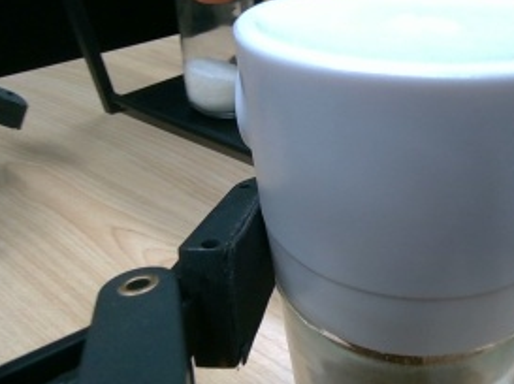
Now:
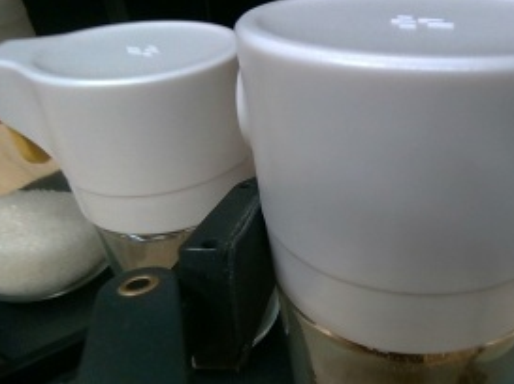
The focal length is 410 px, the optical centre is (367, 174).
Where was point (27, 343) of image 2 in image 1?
[225, 130]
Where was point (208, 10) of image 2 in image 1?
out of view
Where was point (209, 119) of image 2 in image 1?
out of view
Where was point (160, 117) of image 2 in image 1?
out of view
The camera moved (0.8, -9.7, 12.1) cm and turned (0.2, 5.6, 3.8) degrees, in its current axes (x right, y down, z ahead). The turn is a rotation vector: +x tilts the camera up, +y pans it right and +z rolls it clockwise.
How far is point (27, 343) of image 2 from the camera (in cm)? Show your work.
Same point in image 1: (225, 130)
Lens distortion: small
Corrected for the turn = (225, 130) rotated by (-0.2, -5.6, -3.8) degrees = (176, 141)
Parallax in y = 141 - 343 = -202 px
Pixels from centre = 141 - 174 = -33 px
Depth = (focal length × move down - pixels from centre × move ahead) / parallax = (410 × (-9.7) - (-33) × 12.1) / (-202) = (-3977 - (-399.3)) / (-202) = -3577.7 / (-202) = 17.7 cm
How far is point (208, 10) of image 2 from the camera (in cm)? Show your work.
Same point in image 1: out of view, so can't triangulate
Estimated depth ≈ 128.8 cm
